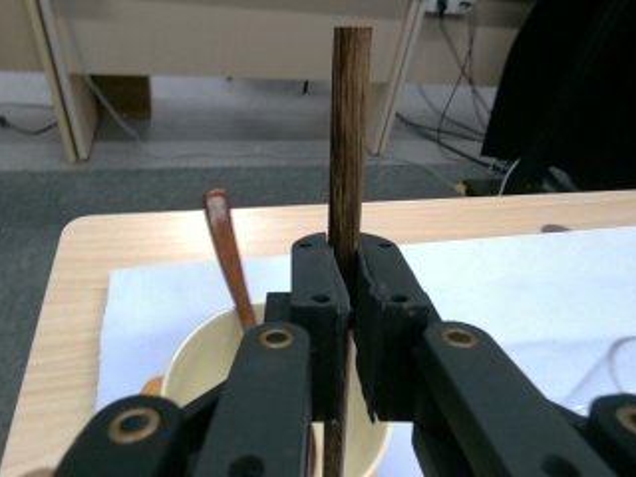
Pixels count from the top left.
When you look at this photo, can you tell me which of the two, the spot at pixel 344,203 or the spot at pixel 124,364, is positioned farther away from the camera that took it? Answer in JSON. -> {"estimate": "spot at pixel 124,364"}
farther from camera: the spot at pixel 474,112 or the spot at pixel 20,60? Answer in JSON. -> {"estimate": "spot at pixel 474,112"}
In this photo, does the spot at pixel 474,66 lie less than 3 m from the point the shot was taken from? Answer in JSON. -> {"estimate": true}
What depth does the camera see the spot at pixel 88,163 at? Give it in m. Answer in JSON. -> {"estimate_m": 1.56}
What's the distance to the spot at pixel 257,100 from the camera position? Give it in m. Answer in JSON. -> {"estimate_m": 2.16}
